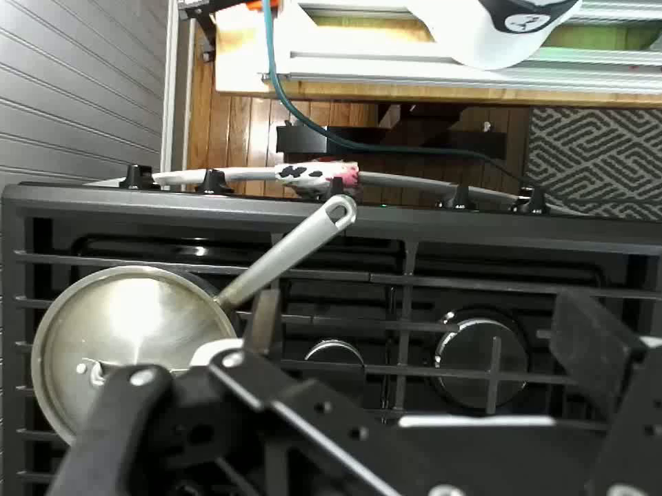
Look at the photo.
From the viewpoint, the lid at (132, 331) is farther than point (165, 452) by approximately 34 centimetres.
